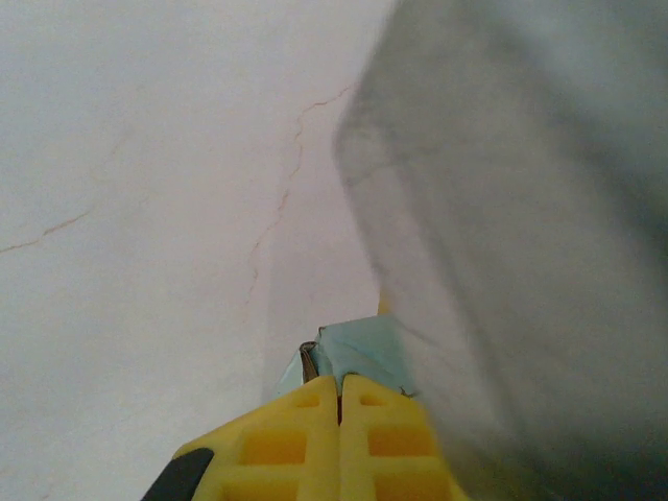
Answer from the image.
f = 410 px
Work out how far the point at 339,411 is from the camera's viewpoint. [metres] The camera is 0.076 metres from the point at 339,411.
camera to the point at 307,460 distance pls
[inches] It's 2.4 inches away.
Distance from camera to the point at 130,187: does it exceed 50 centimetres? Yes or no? no
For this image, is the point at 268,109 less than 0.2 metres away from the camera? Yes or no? no
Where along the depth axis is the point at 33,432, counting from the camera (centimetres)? The depth is 18.6 centimetres.
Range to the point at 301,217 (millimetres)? The depth is 270 millimetres.
